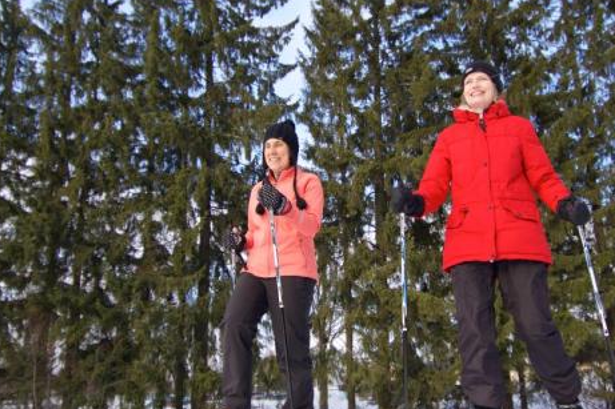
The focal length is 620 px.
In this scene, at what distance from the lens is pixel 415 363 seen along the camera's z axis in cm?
1089

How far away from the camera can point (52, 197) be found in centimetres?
1257

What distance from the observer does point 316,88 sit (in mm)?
12214

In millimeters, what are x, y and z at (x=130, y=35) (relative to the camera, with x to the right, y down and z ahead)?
(-3969, -3797, 13894)

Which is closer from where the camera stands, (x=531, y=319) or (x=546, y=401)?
(x=531, y=319)

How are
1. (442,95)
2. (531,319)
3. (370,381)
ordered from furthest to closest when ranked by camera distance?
(442,95) > (370,381) > (531,319)

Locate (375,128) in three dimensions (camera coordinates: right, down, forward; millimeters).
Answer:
(1327, -1479, 11917)

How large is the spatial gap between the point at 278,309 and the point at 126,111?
371 inches

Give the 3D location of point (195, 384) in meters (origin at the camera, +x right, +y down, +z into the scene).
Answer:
(-1.97, 3.17, 10.93)

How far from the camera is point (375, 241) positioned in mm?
11719

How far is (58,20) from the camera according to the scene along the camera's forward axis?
13.8 metres

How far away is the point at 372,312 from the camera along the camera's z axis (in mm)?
10995

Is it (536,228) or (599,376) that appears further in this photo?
(599,376)

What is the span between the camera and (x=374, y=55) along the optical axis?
41.5 ft

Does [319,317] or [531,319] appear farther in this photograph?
[319,317]

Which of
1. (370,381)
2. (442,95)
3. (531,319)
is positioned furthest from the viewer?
(442,95)

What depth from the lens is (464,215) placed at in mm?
3297

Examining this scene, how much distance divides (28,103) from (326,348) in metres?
8.54

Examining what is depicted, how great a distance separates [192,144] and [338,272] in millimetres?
3870

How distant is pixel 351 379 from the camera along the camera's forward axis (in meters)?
10.6

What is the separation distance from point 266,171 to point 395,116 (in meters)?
8.16

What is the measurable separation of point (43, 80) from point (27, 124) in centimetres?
110

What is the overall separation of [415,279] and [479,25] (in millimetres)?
5632
